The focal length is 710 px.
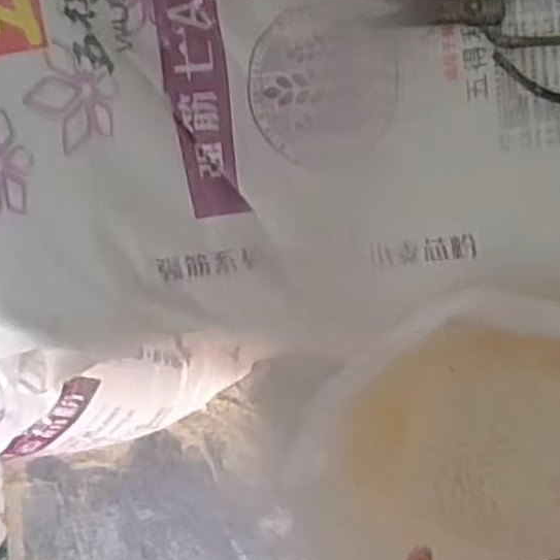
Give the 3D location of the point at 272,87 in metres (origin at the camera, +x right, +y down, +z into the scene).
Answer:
(-0.002, -0.140, 0.540)

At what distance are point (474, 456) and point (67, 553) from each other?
961 millimetres

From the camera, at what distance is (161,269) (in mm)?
554

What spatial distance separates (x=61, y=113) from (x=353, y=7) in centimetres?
22.2

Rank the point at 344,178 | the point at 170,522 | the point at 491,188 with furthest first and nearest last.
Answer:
the point at 170,522, the point at 344,178, the point at 491,188

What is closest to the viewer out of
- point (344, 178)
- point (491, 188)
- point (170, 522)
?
point (491, 188)

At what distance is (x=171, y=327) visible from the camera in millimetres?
573

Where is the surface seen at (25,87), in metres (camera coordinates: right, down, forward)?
(-0.177, -0.135, 0.549)

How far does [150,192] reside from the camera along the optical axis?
1.803 ft

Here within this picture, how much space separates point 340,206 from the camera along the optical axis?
531 millimetres

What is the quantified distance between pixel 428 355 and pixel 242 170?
7.65 inches

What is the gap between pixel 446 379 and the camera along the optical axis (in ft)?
1.652

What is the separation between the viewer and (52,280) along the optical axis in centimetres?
55.9

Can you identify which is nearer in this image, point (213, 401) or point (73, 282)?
point (73, 282)

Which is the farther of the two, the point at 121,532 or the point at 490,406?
the point at 121,532

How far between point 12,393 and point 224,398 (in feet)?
1.494

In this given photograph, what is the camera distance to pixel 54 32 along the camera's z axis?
1.784 feet

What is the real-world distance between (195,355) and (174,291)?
22.32 inches

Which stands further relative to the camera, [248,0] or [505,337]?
[248,0]

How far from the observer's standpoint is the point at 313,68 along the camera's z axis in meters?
0.530

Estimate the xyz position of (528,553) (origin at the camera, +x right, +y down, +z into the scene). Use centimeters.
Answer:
(17.7, 19.4, 47.2)

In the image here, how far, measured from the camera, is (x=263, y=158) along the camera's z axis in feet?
1.782

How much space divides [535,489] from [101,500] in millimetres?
934
